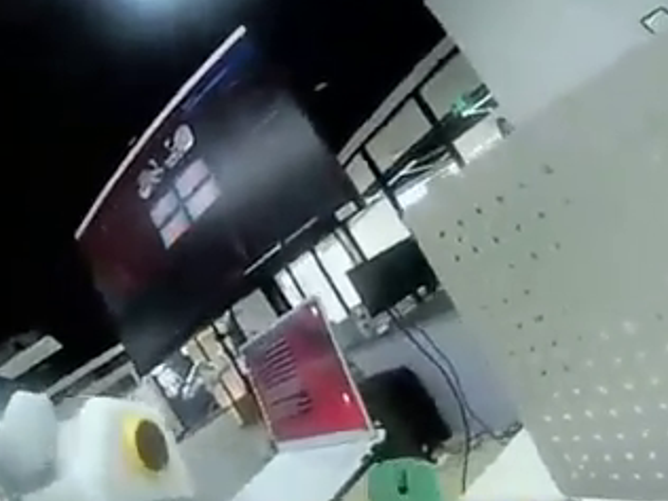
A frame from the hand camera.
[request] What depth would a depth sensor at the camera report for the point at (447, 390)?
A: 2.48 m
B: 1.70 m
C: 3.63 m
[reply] A
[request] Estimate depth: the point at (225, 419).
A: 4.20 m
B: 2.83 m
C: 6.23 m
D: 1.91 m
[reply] A
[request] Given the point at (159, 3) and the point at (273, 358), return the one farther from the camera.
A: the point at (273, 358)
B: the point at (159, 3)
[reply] B
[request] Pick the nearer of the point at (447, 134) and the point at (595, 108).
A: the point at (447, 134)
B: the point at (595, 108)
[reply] B
